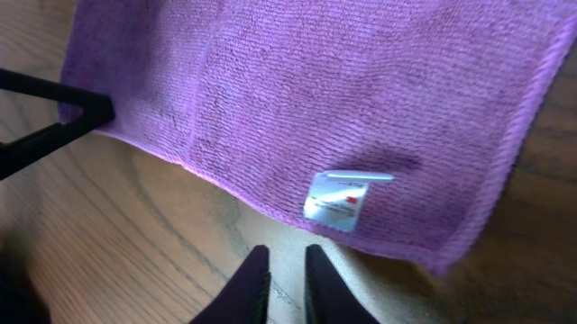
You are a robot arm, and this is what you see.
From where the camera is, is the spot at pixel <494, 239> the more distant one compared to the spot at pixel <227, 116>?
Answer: no
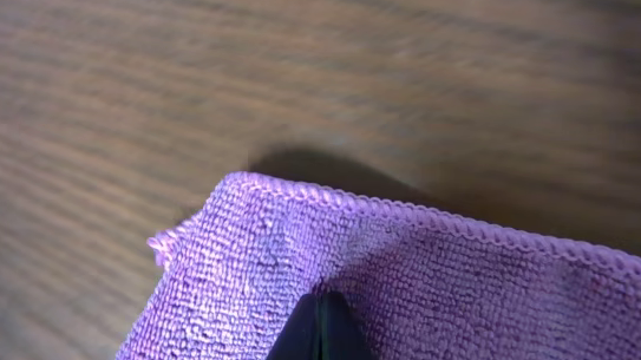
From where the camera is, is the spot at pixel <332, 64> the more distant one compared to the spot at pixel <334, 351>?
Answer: yes
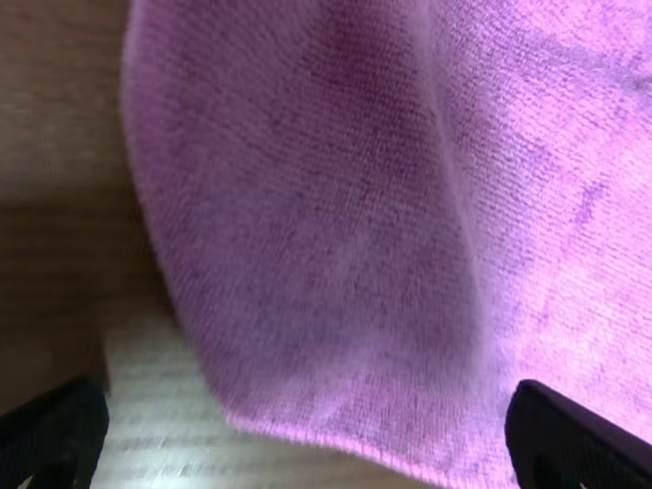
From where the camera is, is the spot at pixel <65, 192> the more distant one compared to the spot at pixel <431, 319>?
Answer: no
